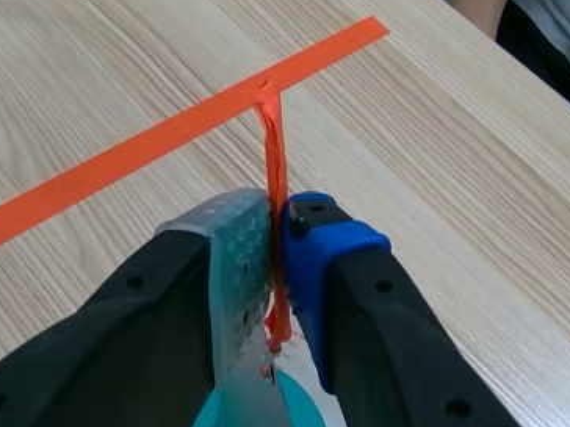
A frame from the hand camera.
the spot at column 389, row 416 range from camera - 2.8in
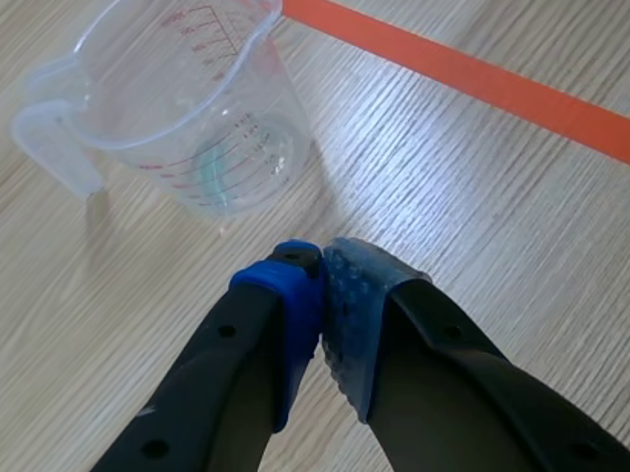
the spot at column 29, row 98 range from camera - 10.0in
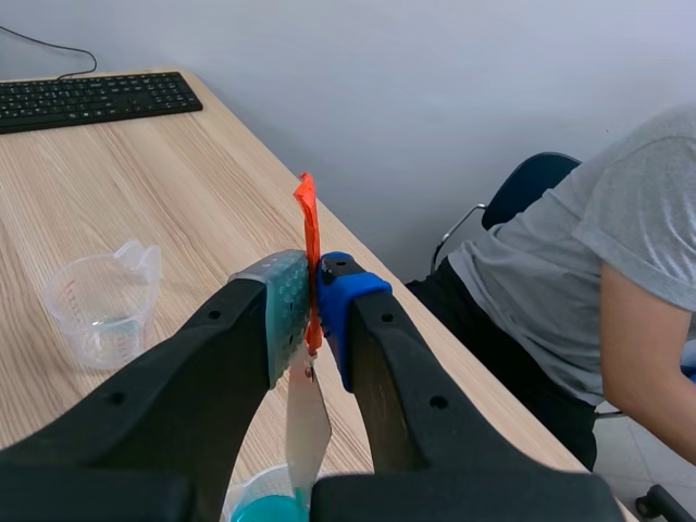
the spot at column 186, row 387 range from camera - 2.8in
